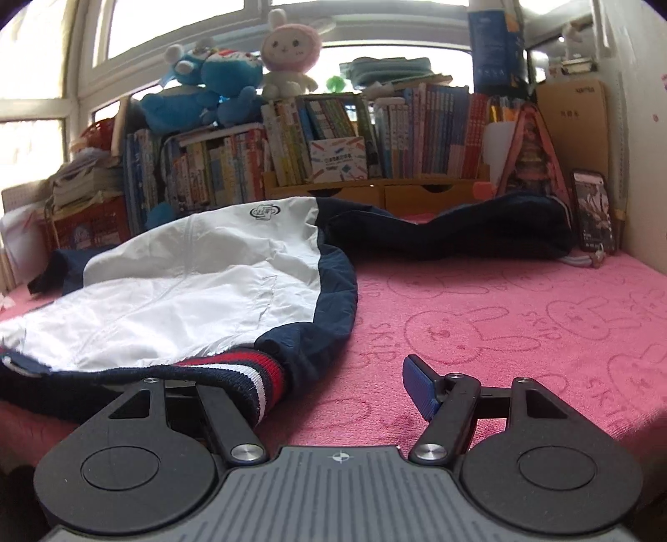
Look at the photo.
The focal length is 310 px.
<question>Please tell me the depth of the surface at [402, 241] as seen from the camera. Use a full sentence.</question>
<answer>The z-distance from the camera to the surface at [402, 241] is 374 mm.</answer>
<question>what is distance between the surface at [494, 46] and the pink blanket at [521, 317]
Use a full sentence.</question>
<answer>A straight line from the surface at [494, 46] to the pink blanket at [521, 317] would be 656 mm long.</answer>
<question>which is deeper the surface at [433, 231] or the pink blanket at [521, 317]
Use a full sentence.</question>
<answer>Given the surface at [433, 231] and the pink blanket at [521, 317], the farther one from the lens is the surface at [433, 231].</answer>
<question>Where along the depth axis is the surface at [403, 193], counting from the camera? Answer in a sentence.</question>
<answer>The camera's distance to the surface at [403, 193] comes out to 630 mm.</answer>
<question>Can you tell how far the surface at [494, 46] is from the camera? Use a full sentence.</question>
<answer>Relative to the camera, the surface at [494, 46] sits at a depth of 488 mm.</answer>
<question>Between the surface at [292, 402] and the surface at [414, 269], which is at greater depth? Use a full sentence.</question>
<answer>In this photo, of the surface at [292, 402] and the surface at [414, 269], the more distant one is the surface at [414, 269].</answer>
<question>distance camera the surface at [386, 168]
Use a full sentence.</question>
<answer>The surface at [386, 168] appears at a camera distance of 644 mm.</answer>
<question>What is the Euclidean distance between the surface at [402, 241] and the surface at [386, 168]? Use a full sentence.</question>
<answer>Between the surface at [402, 241] and the surface at [386, 168], the distance is 339 mm.</answer>
